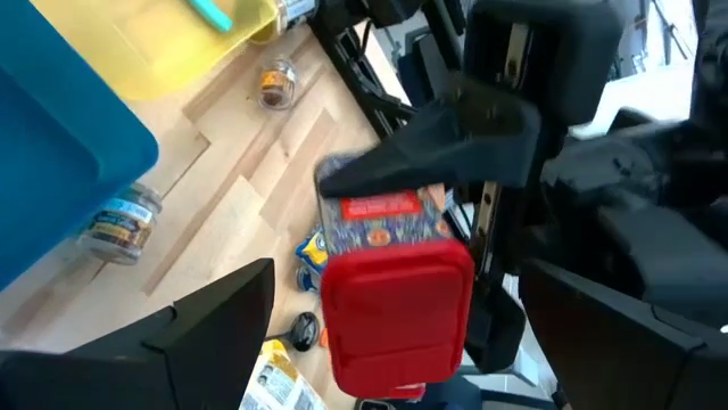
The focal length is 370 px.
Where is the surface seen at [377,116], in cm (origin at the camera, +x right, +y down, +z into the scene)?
(1.8, -16.1, 64.7)

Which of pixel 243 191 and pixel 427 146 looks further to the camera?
pixel 243 191

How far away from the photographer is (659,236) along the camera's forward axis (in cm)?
14.4

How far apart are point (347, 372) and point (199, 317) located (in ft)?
0.241

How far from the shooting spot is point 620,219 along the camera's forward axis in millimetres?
152

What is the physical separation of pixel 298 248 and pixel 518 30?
0.359 meters

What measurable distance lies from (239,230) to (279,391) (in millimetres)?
166

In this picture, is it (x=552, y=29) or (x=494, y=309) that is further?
(x=494, y=309)

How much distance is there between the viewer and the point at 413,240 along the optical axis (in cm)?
11.8

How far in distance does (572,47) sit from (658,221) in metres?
0.087

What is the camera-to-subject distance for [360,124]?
2.059 ft

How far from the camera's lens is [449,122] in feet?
0.524

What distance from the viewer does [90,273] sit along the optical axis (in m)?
0.276

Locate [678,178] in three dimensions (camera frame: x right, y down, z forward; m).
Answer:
(0.153, -0.015, 0.179)

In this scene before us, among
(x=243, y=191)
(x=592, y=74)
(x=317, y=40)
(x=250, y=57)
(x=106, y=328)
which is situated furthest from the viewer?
(x=317, y=40)

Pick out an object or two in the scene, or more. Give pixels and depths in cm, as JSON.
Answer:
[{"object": "small jar", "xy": [114, 222], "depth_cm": 26.2}]

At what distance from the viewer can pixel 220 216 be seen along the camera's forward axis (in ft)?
1.233

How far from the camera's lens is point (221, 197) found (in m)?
0.381
